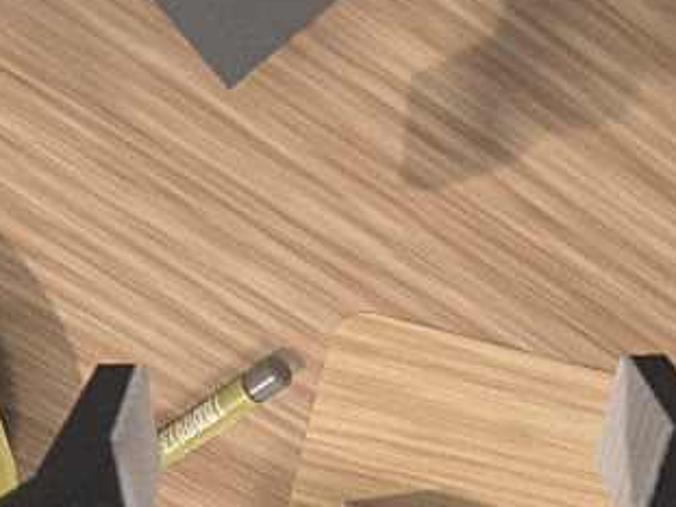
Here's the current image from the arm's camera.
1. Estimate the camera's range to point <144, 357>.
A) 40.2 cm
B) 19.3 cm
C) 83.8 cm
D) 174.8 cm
B)
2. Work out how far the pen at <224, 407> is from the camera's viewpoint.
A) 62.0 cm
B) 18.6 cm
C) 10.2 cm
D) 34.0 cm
B)
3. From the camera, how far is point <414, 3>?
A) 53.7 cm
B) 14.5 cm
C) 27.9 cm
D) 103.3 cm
B)
